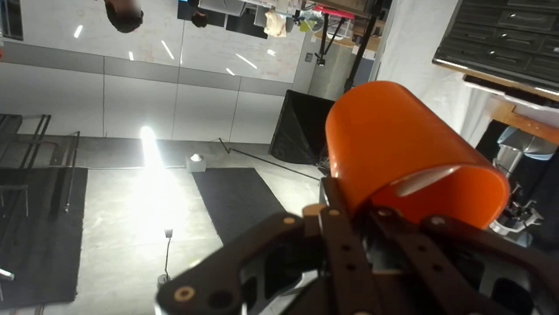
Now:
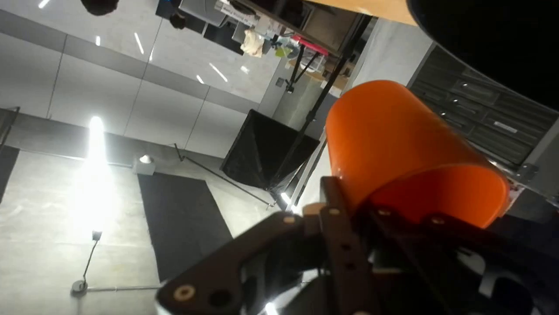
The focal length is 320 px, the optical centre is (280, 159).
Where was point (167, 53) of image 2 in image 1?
[195, 53]
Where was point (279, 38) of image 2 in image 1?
[301, 13]
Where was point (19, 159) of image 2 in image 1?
[89, 177]
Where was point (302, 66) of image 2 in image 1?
[329, 36]
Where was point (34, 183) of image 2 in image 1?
[106, 197]
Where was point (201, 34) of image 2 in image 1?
[223, 27]
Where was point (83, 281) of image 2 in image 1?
[165, 274]
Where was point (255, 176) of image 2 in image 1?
[303, 153]
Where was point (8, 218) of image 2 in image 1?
[93, 229]
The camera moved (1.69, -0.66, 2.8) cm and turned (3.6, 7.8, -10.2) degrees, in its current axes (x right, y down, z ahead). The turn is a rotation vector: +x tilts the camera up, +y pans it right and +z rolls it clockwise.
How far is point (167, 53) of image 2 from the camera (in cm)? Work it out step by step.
In image 1: (195, 53)
Lens distortion: small
Corrected for the turn = (195, 53) rotated by (-3.6, -7.8, 10.2) degrees = (168, 53)
Disparity in x = 168 - 167 = 1 px, too small to triangulate
Depth: about 519.0 cm
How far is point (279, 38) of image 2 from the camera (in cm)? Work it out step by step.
In image 1: (301, 13)
Lens distortion: small
Corrected for the turn = (301, 13) rotated by (-3.6, -7.8, 10.2) degrees = (281, 39)
Disparity in x = 281 - 279 = 2 px, too small to triangulate
Depth: about 295.9 cm
